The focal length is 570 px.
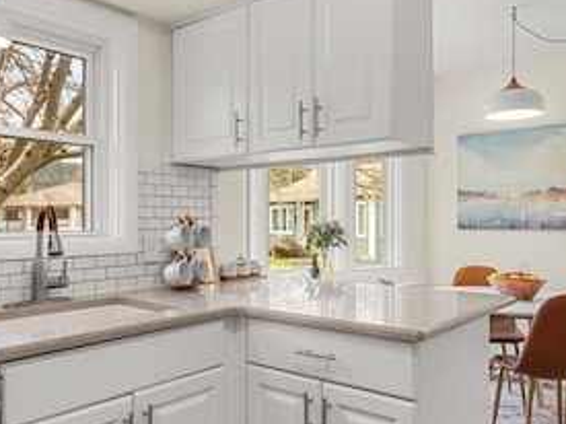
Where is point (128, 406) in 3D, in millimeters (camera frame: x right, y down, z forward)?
(-464, 579, 1653)

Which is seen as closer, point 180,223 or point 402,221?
point 180,223

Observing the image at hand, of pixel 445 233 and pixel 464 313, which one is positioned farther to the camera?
pixel 445 233

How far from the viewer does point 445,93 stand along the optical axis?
5097 millimetres

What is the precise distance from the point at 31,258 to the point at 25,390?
82 cm

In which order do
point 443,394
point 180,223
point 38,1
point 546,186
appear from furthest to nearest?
point 546,186 > point 180,223 > point 38,1 > point 443,394

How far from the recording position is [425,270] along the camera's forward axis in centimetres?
517

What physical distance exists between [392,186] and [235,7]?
2960 mm

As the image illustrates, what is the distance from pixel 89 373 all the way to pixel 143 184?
1.17 m

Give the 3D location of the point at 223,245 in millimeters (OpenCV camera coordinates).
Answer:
(-319, 176, 2919)

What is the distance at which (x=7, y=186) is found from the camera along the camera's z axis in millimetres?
2191

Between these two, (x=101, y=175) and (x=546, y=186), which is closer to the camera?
(x=101, y=175)

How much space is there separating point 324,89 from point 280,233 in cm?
205

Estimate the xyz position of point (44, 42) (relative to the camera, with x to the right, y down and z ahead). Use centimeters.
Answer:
(-100, -71, 229)

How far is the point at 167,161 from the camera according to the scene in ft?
8.78

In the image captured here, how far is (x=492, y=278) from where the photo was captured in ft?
10.9

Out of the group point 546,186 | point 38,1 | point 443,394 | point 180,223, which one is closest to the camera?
point 443,394

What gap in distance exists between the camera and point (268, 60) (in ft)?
7.65

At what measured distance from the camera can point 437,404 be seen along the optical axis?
1.73 m

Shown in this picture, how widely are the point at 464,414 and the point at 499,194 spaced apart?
125 inches

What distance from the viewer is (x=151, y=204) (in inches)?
102

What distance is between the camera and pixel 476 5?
3.42 meters

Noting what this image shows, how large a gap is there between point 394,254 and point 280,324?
3344 mm
